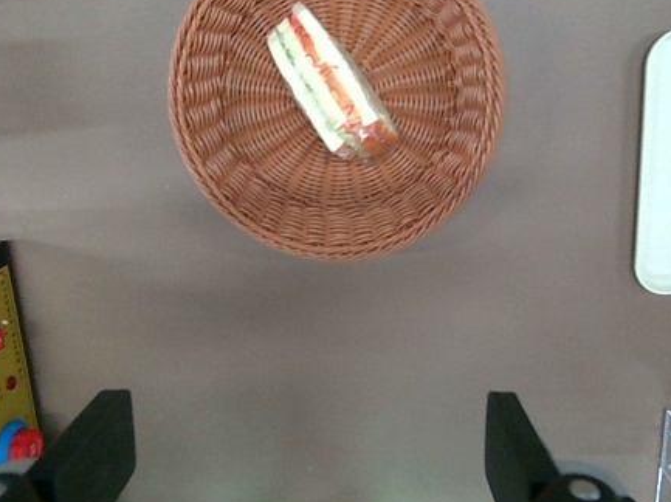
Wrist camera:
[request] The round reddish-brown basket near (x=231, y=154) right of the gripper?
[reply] Nope.
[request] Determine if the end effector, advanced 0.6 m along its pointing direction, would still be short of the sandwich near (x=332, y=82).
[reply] Nope.
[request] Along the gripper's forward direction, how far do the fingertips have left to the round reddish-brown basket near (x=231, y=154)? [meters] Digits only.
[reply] 0.421
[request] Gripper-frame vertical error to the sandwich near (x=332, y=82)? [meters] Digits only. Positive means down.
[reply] -0.097
